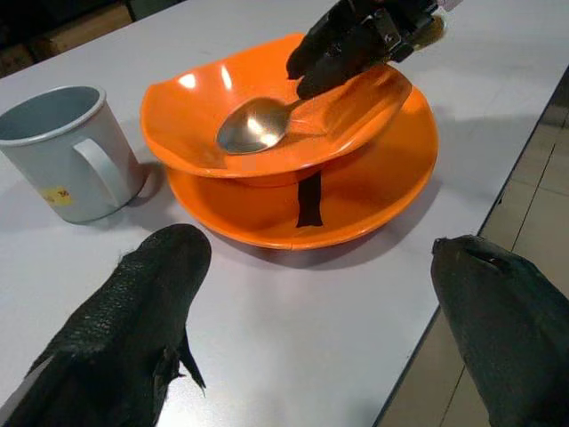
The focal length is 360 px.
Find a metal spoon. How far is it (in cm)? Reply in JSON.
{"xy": [258, 124], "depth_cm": 28.7}
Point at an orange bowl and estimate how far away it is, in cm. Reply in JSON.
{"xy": [184, 111], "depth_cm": 28.9}
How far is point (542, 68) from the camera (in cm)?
34.3
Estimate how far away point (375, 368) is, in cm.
18.0
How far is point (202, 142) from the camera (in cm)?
28.7
